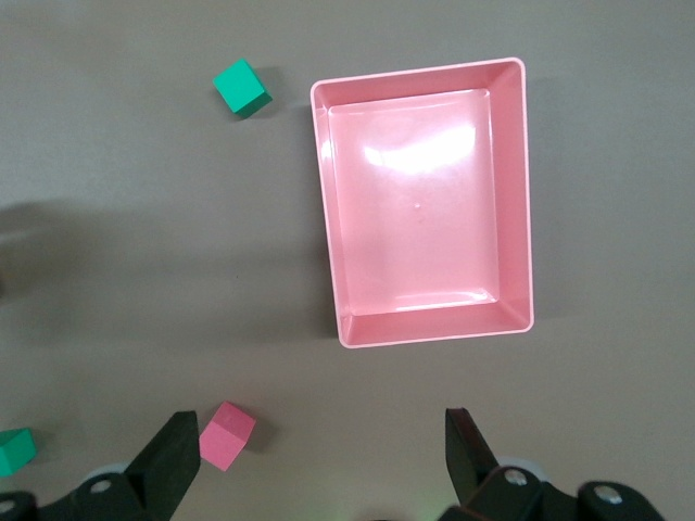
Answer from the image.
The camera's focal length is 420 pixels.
What's the z-distance of pixel column 193, row 88 from the camera, in centimeters? A rough figure will do. -> 57 centimeters.
From the camera, how far is pixel column 548, row 351, in centimeters? A rough figure will do. -> 62 centimeters.
Measure how far pixel column 481, row 129 and pixel column 640, row 251 are from each other. [centimeters] A rough figure will do. -> 28 centimeters.
So how far is pixel column 193, row 88 from pixel column 425, row 145, in centimeters? A rough figure will do. -> 33 centimeters.
Guess how far pixel column 344, row 61 is from the lens. [centimeters] A rough figure will do. -> 56 centimeters.
